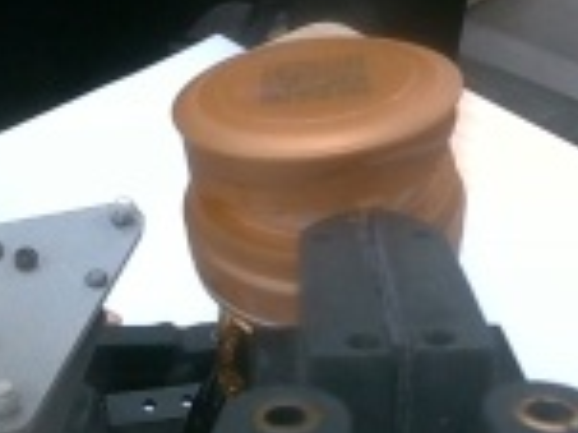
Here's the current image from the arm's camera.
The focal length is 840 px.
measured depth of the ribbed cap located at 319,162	11.8 centimetres.
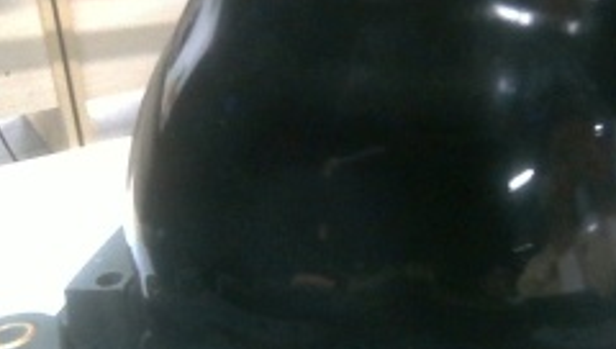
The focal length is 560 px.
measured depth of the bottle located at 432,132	5.6 centimetres.
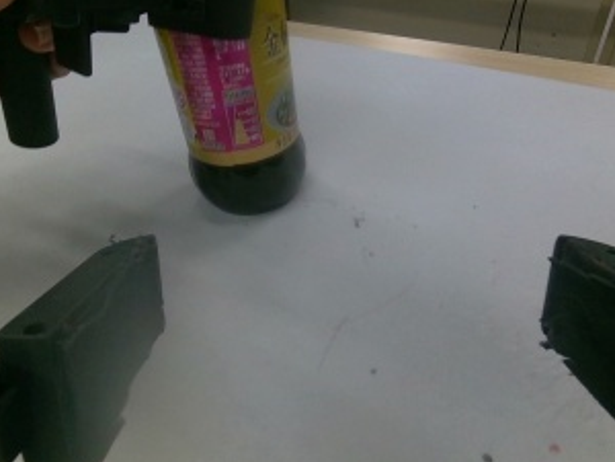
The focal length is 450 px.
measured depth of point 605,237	20.8 centimetres.
